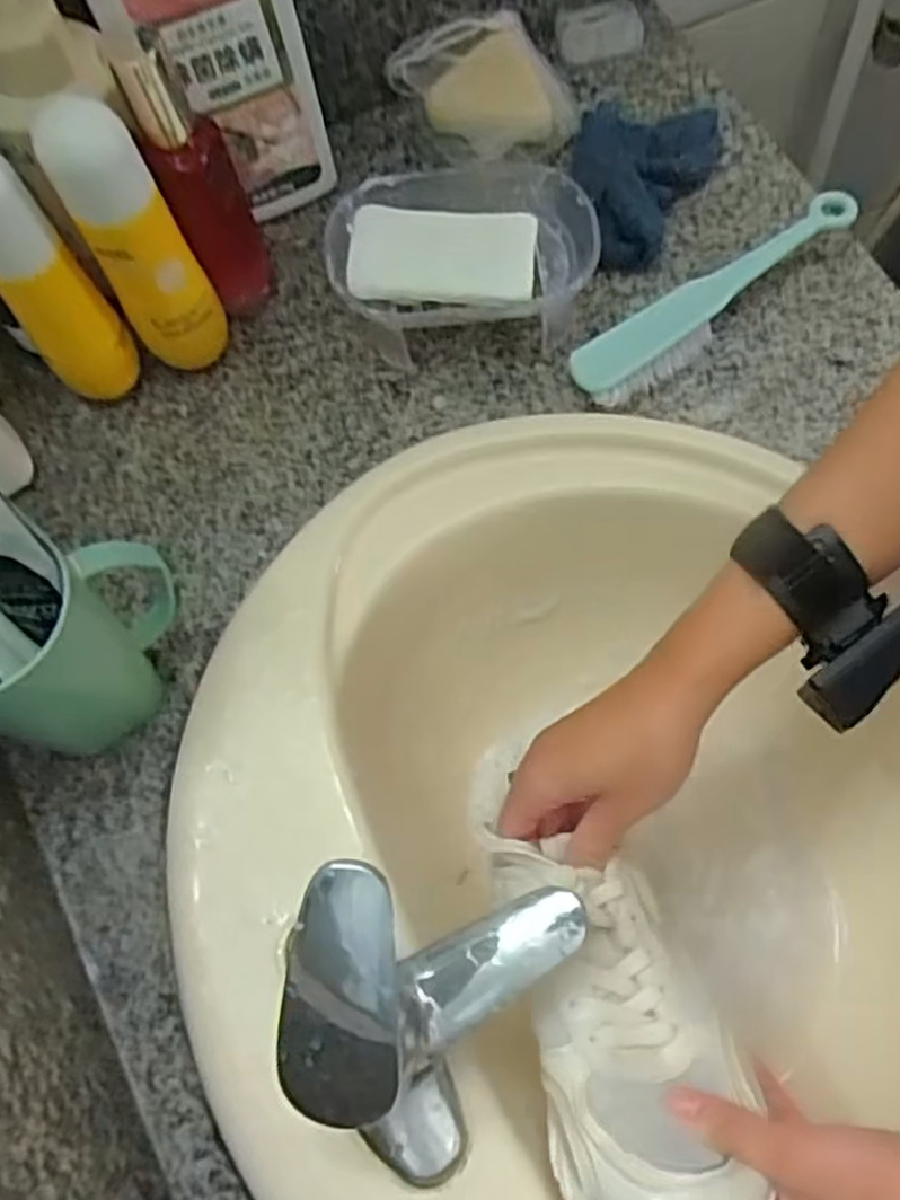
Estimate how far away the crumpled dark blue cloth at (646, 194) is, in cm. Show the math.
Edge pixels: (610, 102), (610, 272)
Physical size across the view ≈ 10.9 cm
Size in the image = 272 − 102 = 170 px
Focal length ≈ 880 px
Distance = focal length × physical size ÷ size in the image = 880 × 10.9 ÷ 170 = 56.4 cm
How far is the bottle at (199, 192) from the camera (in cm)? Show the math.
Edge pixels: (125, 38), (260, 307)
Physical size across the view ≈ 16.9 cm
Size in the image = √((260 − 125)² + (307 − 38)²) = 301 px
Distance = focal length × physical size ÷ size in the image = 880 × 16.9 ÷ 301 = 49.4 cm
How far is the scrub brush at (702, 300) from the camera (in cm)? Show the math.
Edge pixels: (578, 389), (857, 210)
Physical size across the view ≈ 20.3 cm
Size in the image = √((857 − 578)² + (389 − 210)²) = 331 px
Distance = focal length × physical size ÷ size in the image = 880 × 20.3 ÷ 331 = 54.0 cm
